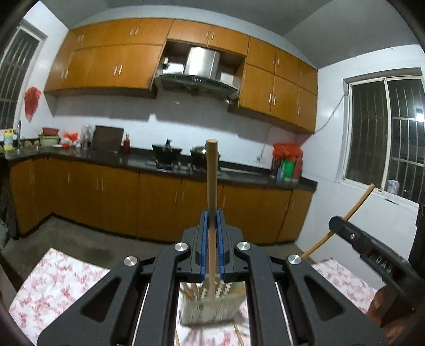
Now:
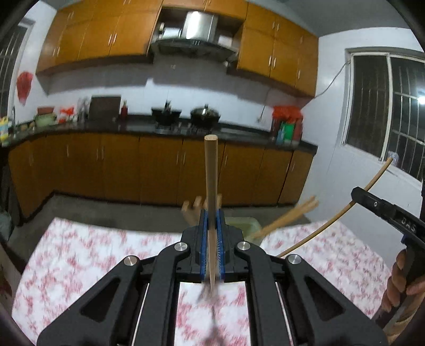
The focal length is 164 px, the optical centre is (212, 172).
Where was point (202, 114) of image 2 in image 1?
[203, 152]
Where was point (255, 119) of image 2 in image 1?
[255, 158]
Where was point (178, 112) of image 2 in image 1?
[179, 150]
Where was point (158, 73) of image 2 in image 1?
[160, 108]
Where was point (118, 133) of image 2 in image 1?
[118, 167]
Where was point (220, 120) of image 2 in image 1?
[220, 159]
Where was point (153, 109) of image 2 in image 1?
[154, 146]
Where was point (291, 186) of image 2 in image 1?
[290, 224]
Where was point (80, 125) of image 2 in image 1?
[83, 153]
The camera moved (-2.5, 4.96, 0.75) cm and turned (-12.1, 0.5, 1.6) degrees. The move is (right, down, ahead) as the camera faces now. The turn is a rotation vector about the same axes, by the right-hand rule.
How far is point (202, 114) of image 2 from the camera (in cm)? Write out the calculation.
Match in image 1: (203, 152)
Lens distortion: small
Without the rotation = (203, 152) rotated by (12.1, -0.5, -1.6) degrees = (200, 116)
Parallax in x = 200 - 202 = -2 px, too small to triangulate
Depth by eye ≈ 149.7 cm
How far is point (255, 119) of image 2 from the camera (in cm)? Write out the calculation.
Match in image 1: (255, 158)
Lens distortion: small
Without the rotation = (255, 158) rotated by (12.1, -0.5, -1.6) degrees = (254, 121)
Parallax in y = 121 - 119 = 2 px, too small to triangulate
Depth by eye ≈ 202.6 cm
